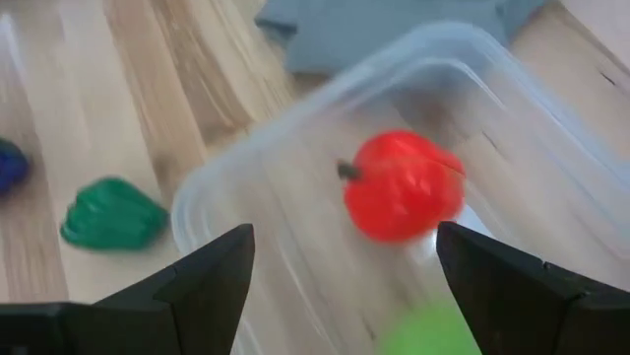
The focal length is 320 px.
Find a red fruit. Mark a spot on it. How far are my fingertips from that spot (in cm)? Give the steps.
Where the fingertips would meet: pixel (347, 234), depth ≈ 10.9 cm
Red fruit: pixel (406, 177), depth ≈ 14.7 cm
Ahead = object depth − fingertip depth = 14.7 − 10.9 = 3.8 cm
Right of the fingertips ≈ 3.0 cm
Down from the fingertips ≈ -2.0 cm
Straight-line distance = √(ahead² + right² + down²) = √(3.8² + 3.0² + (-2.0)²) = 5.2 cm
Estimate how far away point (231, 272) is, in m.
0.09
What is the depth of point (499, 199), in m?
0.19
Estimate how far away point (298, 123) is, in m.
0.15
